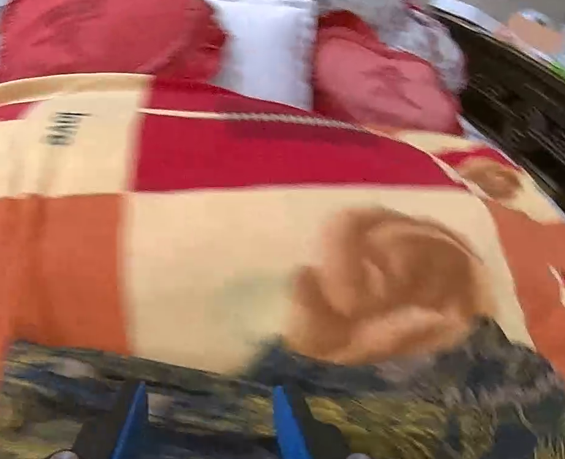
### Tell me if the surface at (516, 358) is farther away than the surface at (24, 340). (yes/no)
Yes

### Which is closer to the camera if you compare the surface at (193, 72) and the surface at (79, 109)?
surface at (79, 109)

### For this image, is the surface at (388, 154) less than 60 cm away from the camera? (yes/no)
Yes

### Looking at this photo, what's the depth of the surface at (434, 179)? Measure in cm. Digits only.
33.4

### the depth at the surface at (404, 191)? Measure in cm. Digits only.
28.9

